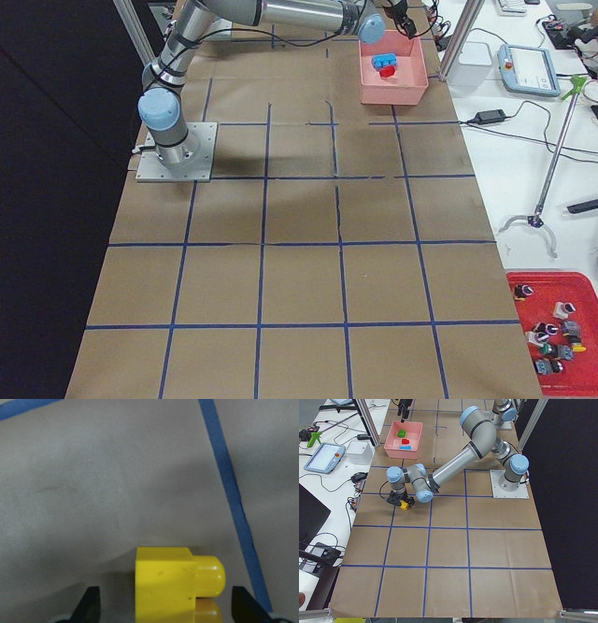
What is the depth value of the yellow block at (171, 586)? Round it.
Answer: ~13 centimeters
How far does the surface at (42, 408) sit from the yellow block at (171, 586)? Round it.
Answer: ~15 centimeters
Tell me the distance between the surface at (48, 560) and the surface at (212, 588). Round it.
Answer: ~12 centimeters
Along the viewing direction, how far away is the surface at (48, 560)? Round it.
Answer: ~16 centimeters
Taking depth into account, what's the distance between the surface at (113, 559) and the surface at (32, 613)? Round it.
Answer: ~8 centimeters
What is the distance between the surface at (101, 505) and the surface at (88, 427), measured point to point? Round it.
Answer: ~6 centimeters
